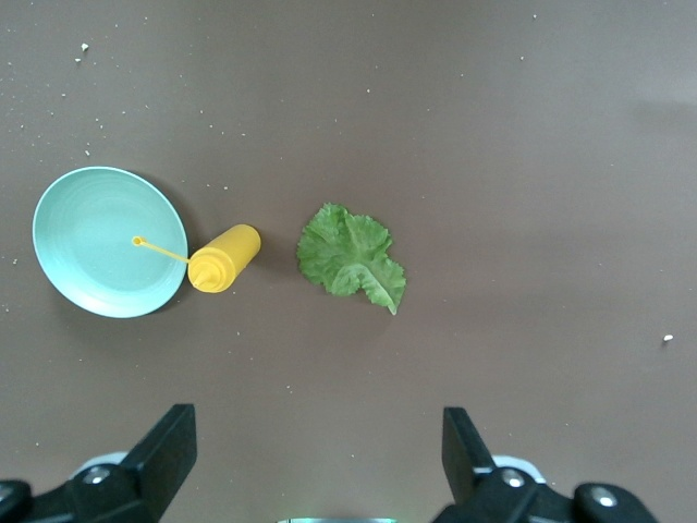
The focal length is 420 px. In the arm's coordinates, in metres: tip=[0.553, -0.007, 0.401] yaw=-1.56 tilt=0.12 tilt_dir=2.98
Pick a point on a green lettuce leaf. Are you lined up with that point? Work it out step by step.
Green lettuce leaf: pixel (351, 257)
Where the gripper would land: (345, 239)
Gap right in the image: about 0.007 m
Gap up in the image: about -0.025 m
Image right, in the arm's axes = (cos(yaw), sin(yaw)) = (cos(-1.56), sin(-1.56)) = (0.011, -1.000)
Image up, in the arm's axes = (-sin(yaw), cos(yaw)) = (1.000, 0.011)
Move = gap right * image right + gap up * image up = 0.007 * (0.011, -1.000) + (-0.025) * (1.000, 0.011) = (-0.025, -0.007) m
New position = tip + move = (0.553, -0.007) + (-0.025, -0.007) = (0.528, -0.014) m
Length of the move = sqrt((-0.025)^2 + (-0.007)^2) = 0.026 m
Lined up (within 0.02 m)? 0.026 >= 0.02, so no
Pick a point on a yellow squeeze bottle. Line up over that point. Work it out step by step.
Yellow squeeze bottle: pixel (224, 258)
Where the gripper would land: (345, 239)
Gap right in the image: about -0.118 m
Gap up in the image: about 0.004 m
Image right, in the arm's axes = (cos(yaw), sin(yaw)) = (cos(-1.56), sin(-1.56)) = (0.011, -1.000)
Image up, in the arm's axes = (-sin(yaw), cos(yaw)) = (1.000, 0.011)
Move = gap right * image right + gap up * image up = -0.118 * (0.011, -1.000) + 0.004 * (1.000, 0.011) = (0.003, 0.118) m
New position = tip + move = (0.553, -0.007) + (0.003, 0.118) = (0.556, 0.111) m
Length of the move = sqrt(0.003^2 + 0.118^2) = 0.118 m
Already lined up (within 0.02 m)? 0.118 >= 0.02, so no
